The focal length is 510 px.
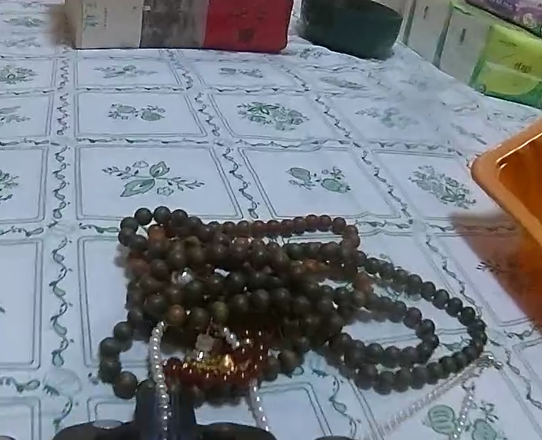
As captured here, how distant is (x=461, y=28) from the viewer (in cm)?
57.0

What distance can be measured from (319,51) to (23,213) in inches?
15.45

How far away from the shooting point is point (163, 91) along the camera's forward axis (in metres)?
0.36

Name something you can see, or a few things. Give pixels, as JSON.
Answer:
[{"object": "red bead bracelet", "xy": [220, 368]}, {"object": "white pearl strand", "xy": [159, 372]}]

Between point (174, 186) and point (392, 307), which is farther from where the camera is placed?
point (174, 186)

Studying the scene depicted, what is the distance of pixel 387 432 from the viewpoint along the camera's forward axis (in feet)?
0.56

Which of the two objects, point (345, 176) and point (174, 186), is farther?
point (345, 176)

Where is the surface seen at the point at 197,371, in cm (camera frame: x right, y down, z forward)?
(-2.4, 5.0, 16.3)

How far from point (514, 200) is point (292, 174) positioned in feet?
0.43

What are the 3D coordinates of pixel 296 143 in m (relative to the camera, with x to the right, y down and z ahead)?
(0.017, -0.050, 0.337)

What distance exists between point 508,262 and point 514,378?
95 mm

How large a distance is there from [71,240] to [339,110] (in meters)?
0.25

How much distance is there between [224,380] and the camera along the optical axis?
16.4 centimetres

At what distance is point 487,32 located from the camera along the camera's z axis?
530 millimetres

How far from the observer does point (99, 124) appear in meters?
0.30

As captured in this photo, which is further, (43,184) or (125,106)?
(125,106)

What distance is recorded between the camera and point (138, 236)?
20.2 cm

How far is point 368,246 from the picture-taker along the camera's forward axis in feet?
0.85
